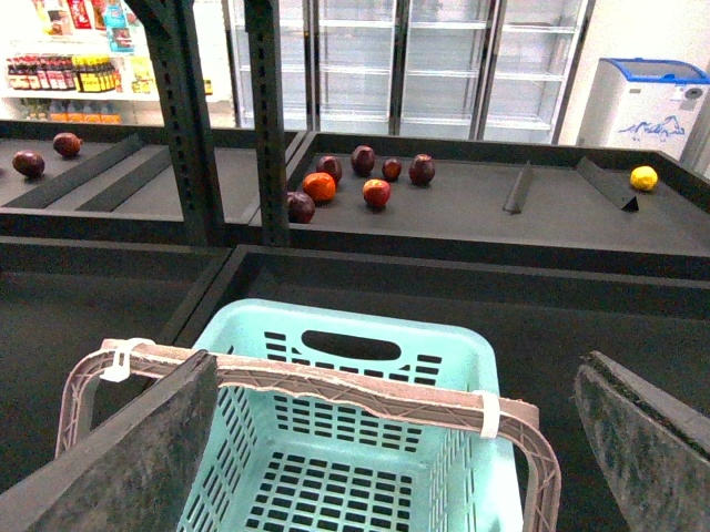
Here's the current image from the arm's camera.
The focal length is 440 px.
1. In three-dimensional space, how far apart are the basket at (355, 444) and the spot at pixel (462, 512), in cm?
20.7
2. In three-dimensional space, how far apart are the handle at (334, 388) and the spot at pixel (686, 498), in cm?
20.2
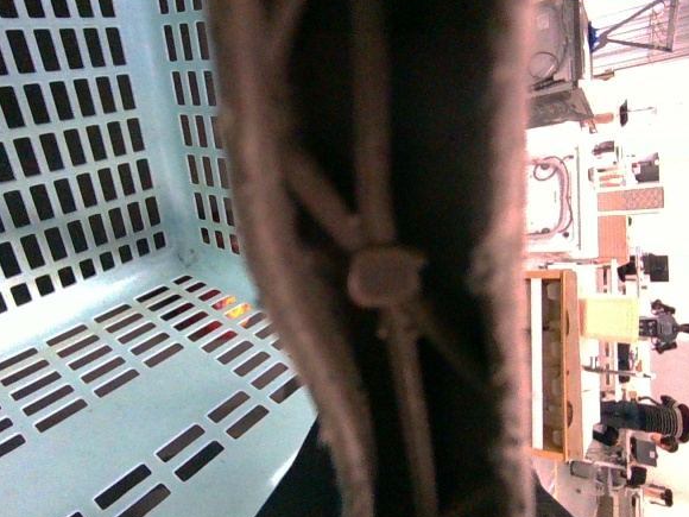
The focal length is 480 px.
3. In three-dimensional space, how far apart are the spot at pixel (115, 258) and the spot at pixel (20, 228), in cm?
6.1
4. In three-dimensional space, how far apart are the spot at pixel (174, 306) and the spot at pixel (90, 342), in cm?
5.4
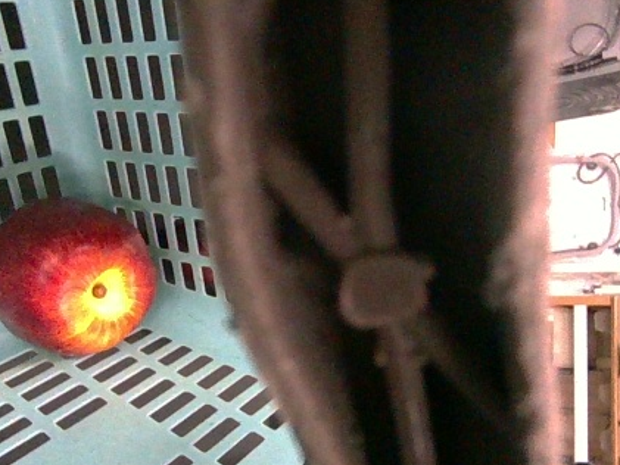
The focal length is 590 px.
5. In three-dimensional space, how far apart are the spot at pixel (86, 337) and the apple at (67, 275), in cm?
3.4
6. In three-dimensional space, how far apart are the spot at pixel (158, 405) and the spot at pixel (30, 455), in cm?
5.8
